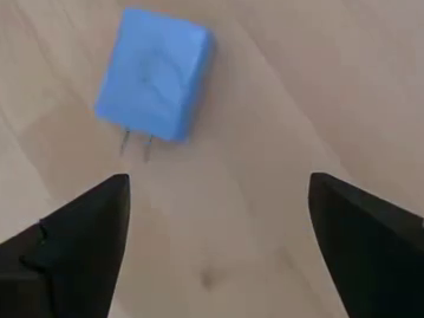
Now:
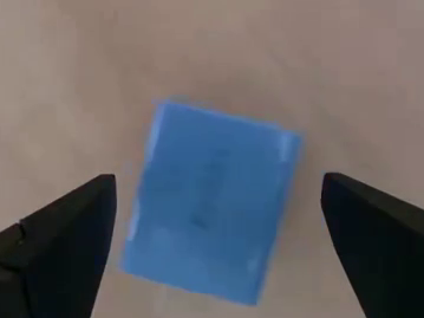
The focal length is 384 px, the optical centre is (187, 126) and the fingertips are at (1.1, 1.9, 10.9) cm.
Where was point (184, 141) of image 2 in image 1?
[140, 31]
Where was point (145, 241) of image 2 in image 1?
[111, 95]
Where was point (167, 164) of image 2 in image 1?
[128, 46]
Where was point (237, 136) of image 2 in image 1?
[173, 30]
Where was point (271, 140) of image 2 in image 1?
[193, 33]
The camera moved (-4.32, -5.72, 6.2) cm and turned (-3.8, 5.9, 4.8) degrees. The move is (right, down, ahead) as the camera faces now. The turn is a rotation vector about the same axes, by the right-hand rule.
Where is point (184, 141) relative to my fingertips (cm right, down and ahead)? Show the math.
In image 1: (140, 31)
Lens distortion: small
Corrected for the turn = (140, 31) rotated by (3.8, -5.9, -4.8) degrees = (89, 8)
Disparity in y = 8 - 141 = -133 px
Pixels from centre = 8 - 126 = -118 px
Depth = (focal length × move down - pixels from centre × move ahead) / disparity = (384 × (-5.72) - (-118) × 6.2) / (-133) = (-2196.48 - (-731.6)) / (-133) = -1464.88 / (-133) = 11.0 cm
Right of the camera = (x - centre x) × depth / focal length = (184 - 187) × 11.0 / 384 = -0.1 cm
Down from the camera = (y - centre y) × depth / focal length = (141 - 126) × 11.0 / 384 = 0.4 cm
From the fingertips = (right, down, depth) - fingertips = (-0.1, 0.4, 11.0) - (1.1, 1.9, 10.9) = (-1.2, -1.5, 0.1) cm
If I closed now, would that point be between the fingertips? maybe
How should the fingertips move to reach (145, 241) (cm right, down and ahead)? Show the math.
In image 1: (111, 95)
Lens distortion: small
Corrected for the turn = (111, 95) rotated by (3.8, -5.9, -4.8) degrees = (65, 76)
Disparity in y = 76 - 241 = -165 px
Pixels from centre = 76 - 126 = -50 px
Depth = (focal length × move down - pixels from centre × move ahead) / disparity = (384 × (-5.72) - (-50) × 6.2) / (-165) = (-2196.48 - (-310)) / (-165) = -1886.48 / (-165) = 11.4 cm
Right of the camera = (x - centre x) × depth / focal length = (145 - 187) × 11.4 / 384 = -1.2 cm
Down from the camera = (y - centre y) × depth / focal length = (241 - 126) × 11.4 / 384 = 3.4 cm
From the fingertips = (right, down, depth) - fingertips = (-1.2, 3.4, 11.4) - (1.1, 1.9, 10.9) = (-2.3, 1.5, 0.5) cm
If I closed now, would that point be between the fingertips? maybe
